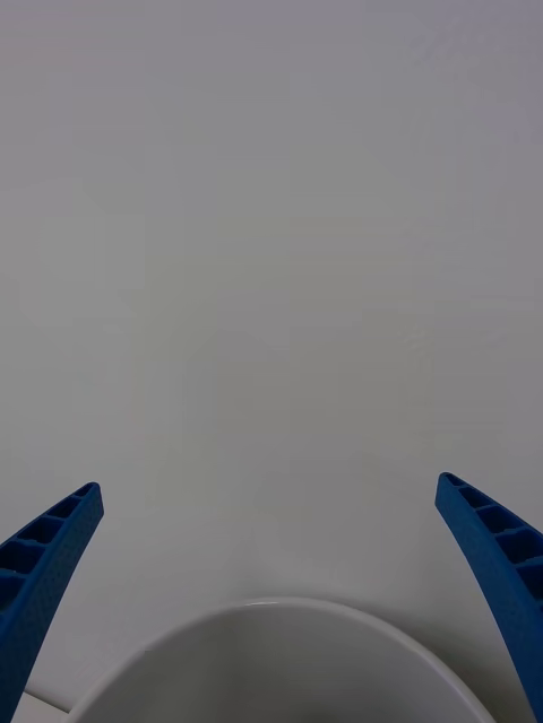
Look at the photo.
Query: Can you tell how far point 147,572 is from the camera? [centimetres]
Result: 33.6
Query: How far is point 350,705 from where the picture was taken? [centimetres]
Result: 26.1
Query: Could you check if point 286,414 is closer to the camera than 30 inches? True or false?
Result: True.
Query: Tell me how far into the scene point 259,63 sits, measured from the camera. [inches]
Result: 9.5
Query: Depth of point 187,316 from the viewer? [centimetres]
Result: 28.5
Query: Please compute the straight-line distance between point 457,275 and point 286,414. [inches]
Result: 4.8
